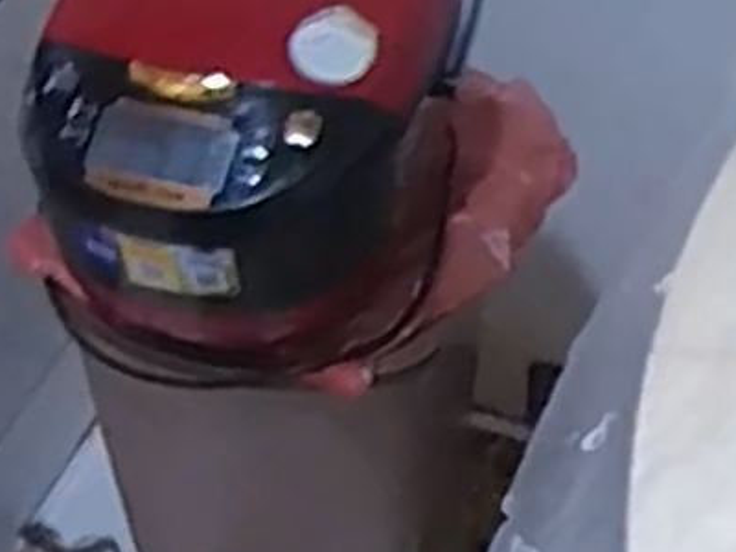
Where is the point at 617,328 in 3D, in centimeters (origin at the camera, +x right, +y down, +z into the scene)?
(14.4, 3.0, 83.1)

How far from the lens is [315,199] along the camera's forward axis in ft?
2.798

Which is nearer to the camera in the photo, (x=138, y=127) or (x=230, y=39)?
(x=138, y=127)

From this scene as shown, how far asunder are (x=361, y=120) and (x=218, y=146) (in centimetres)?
9.2

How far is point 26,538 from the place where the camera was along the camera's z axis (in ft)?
5.350

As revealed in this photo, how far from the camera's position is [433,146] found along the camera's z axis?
1040 mm

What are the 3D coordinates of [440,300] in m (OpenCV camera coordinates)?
(0.052, 0.017, 1.026)

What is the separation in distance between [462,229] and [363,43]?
21.5cm

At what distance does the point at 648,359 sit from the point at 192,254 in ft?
0.899

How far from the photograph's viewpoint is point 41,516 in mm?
1688

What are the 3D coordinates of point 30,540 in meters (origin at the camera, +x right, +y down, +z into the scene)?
(-0.390, 0.303, 1.627)

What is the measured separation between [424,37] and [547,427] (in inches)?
10.97

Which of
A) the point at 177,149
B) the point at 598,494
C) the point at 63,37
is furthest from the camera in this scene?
the point at 63,37

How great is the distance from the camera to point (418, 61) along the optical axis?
2.947 ft

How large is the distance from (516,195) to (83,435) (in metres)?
0.828

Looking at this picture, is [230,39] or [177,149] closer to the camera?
[177,149]

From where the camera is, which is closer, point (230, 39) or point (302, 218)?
point (302, 218)

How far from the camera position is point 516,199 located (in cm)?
108.9

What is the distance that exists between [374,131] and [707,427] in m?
0.263

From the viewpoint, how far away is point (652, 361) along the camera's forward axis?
786 mm

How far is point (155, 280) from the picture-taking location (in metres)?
0.874

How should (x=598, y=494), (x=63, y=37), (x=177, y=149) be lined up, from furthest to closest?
(x=63, y=37), (x=177, y=149), (x=598, y=494)

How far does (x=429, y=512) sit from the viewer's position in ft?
4.267
